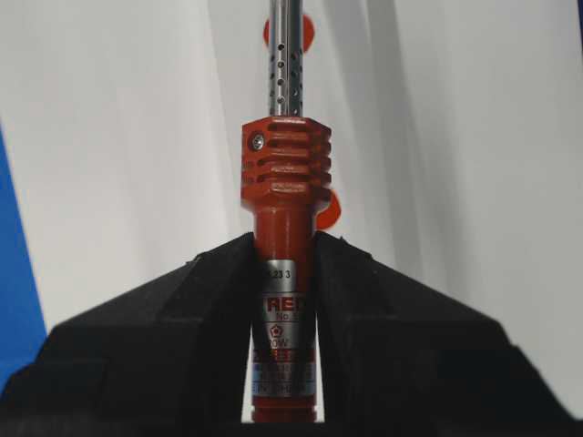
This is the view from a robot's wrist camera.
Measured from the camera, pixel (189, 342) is 8 cm away.
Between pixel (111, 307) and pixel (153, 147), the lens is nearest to pixel (111, 307).
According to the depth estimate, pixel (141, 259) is 23 cm from the camera.
